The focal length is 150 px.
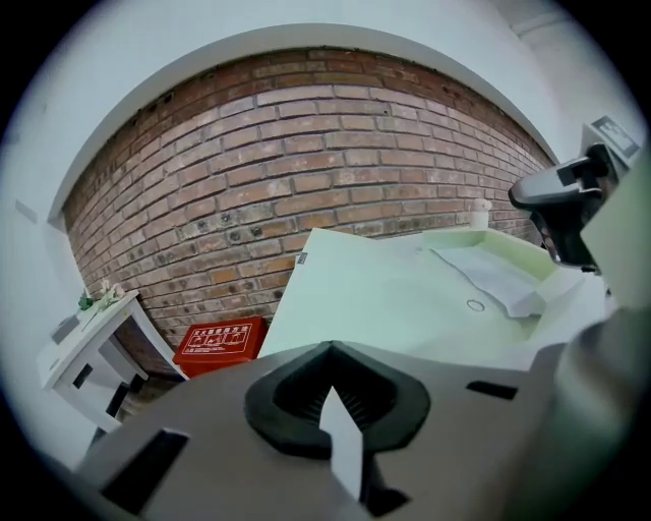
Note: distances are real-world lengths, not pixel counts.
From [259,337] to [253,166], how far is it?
0.549 meters

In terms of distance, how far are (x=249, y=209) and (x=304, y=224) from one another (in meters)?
0.176

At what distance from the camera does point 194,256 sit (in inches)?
17.18

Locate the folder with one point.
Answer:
(487, 278)

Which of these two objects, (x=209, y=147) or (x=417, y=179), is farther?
(x=417, y=179)

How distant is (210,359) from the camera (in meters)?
0.363

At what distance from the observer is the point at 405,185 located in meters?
0.467

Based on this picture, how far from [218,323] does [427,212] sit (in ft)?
3.059

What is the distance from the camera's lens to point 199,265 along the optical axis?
1.475 feet

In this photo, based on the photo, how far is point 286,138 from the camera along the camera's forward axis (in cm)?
36.6

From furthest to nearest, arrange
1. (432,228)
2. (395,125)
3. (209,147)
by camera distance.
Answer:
(432,228)
(395,125)
(209,147)

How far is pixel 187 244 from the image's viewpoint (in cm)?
41.8

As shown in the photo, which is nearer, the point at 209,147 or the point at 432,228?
the point at 209,147

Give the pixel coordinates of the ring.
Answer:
[475,304]

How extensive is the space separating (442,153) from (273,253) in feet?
2.432

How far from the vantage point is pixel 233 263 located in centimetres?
46.9

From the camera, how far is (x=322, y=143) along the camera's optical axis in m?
0.387

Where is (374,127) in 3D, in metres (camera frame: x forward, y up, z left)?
(0.384, 0.428, -0.148)

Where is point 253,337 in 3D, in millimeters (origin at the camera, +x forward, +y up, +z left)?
(454, -254, 250)
